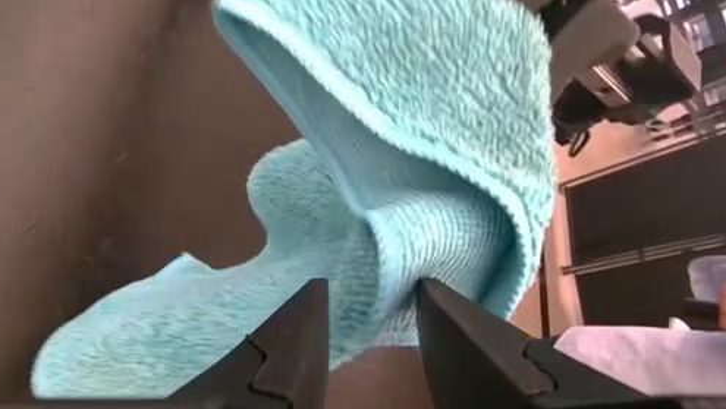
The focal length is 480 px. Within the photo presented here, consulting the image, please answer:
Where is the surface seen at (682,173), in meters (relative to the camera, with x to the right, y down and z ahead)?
(1.742, -0.166, 2.699)

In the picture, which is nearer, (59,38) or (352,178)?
(352,178)

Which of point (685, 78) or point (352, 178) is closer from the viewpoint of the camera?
point (352, 178)

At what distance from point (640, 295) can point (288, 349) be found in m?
2.880

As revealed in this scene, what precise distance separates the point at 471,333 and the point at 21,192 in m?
0.301

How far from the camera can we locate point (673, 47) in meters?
0.194

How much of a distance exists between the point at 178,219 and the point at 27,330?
11.8cm

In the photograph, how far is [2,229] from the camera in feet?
0.860

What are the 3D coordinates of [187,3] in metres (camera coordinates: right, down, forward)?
(-0.152, -0.173, 0.403)

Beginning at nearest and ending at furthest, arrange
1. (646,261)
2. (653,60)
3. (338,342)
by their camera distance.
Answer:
(338,342) < (653,60) < (646,261)

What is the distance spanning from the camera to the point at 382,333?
117mm

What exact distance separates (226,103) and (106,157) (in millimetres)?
115

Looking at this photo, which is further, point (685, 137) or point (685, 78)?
point (685, 137)

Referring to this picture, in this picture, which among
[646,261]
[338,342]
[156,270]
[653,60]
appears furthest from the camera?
[646,261]

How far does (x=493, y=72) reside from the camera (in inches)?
4.89

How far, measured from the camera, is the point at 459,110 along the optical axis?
12.3 cm

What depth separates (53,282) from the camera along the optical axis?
0.272m

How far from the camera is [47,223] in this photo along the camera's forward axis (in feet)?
0.916

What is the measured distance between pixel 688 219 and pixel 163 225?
113.97 inches

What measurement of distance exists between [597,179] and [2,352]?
318.6 centimetres

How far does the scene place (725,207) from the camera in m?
2.496

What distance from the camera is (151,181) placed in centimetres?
33.3

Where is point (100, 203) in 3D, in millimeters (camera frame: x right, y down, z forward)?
(-175, -1, 305)
